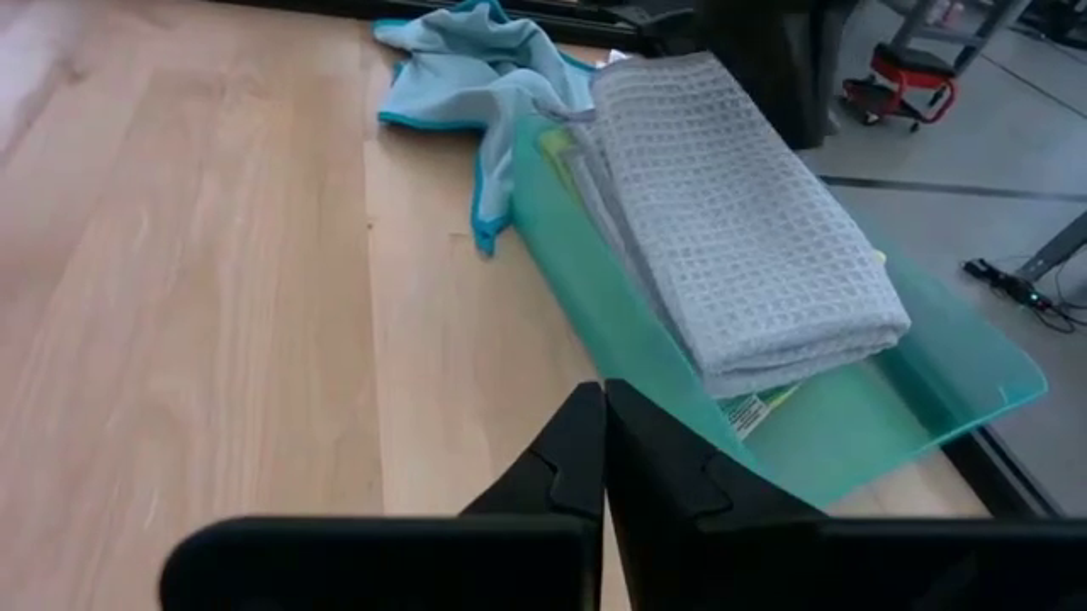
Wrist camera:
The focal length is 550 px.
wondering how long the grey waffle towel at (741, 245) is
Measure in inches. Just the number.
7.7

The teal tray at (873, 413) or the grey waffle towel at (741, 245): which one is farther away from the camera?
teal tray

